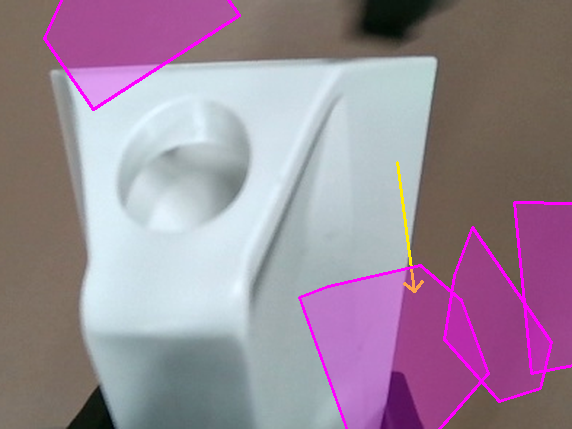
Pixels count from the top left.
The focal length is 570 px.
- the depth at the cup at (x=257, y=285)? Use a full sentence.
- From the viewpoint of this photo, the cup at (x=257, y=285) is 92 mm away.
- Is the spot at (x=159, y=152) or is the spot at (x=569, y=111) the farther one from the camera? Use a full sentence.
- In terms of distance to the camera, between the spot at (x=159, y=152) and the spot at (x=569, y=111) the larger belongs to the spot at (x=569, y=111).
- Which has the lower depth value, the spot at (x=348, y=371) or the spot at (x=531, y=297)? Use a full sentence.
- Of the spot at (x=348, y=371) and the spot at (x=531, y=297), nearest the camera position is the spot at (x=348, y=371).
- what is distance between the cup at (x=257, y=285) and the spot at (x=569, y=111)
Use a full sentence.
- The distance from the cup at (x=257, y=285) to the spot at (x=569, y=111) is 643 mm.
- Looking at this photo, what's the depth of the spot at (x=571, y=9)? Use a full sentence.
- The spot at (x=571, y=9) has a depth from the camera of 642 mm.
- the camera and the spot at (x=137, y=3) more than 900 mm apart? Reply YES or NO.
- NO
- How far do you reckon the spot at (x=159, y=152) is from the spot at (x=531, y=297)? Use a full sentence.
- The Euclidean distance from the spot at (x=159, y=152) to the spot at (x=531, y=297) measures 592 mm.
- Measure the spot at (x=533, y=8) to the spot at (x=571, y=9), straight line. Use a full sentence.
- The spot at (x=571, y=9) lies at a distance from the spot at (x=533, y=8) of about 48 mm.
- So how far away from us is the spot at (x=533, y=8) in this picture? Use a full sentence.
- The range from the camera to the spot at (x=533, y=8) is 635 mm.
